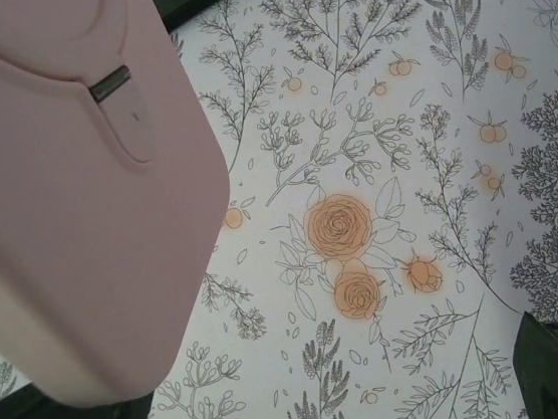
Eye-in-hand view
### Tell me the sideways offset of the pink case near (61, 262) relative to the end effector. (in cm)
3.7cm to the left, approximately.

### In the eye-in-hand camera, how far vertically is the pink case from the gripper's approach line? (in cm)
Roughly 4.0cm up.

